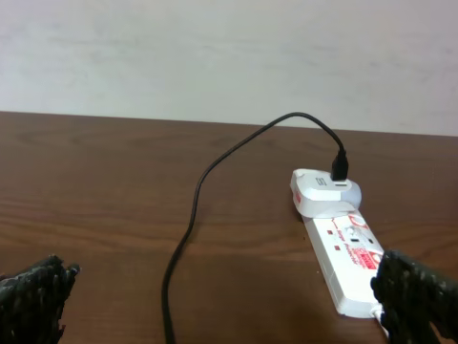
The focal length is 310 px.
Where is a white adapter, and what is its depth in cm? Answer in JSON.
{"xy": [348, 251], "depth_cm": 30.3}
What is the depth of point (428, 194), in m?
0.44
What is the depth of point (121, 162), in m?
0.48
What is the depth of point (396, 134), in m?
0.62
